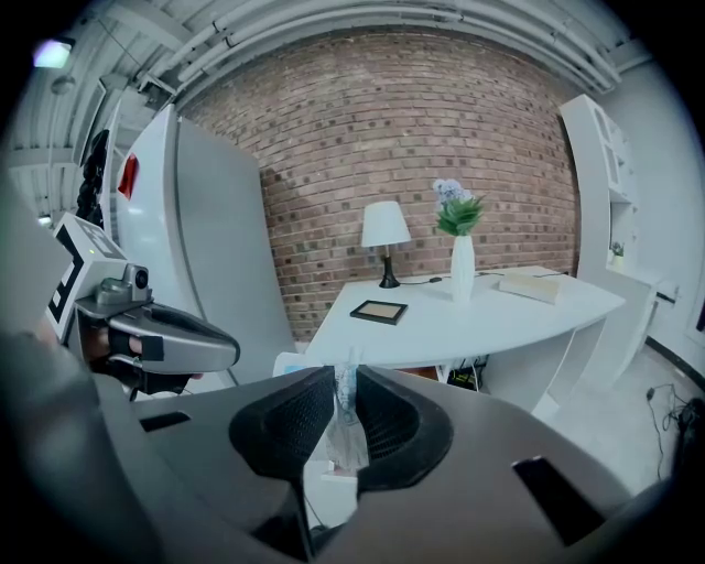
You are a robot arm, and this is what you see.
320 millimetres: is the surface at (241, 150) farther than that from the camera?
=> Yes.
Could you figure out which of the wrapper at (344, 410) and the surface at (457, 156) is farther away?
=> The surface at (457, 156).
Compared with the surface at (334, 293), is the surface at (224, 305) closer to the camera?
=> Yes.
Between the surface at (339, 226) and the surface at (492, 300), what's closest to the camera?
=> The surface at (492, 300).
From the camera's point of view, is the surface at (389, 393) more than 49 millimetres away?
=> Yes.
